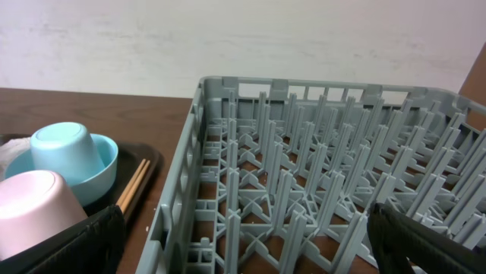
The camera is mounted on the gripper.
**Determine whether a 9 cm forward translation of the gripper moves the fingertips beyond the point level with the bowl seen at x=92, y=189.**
No.

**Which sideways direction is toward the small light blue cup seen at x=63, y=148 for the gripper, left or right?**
Left.

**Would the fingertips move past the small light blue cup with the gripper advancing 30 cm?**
Yes.

